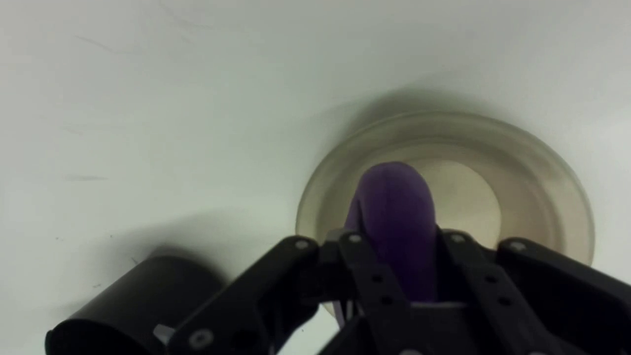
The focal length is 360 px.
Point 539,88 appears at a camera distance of 19.5 cm.
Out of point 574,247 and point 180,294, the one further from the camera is point 180,294.
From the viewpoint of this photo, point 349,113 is 22.2 cm away.
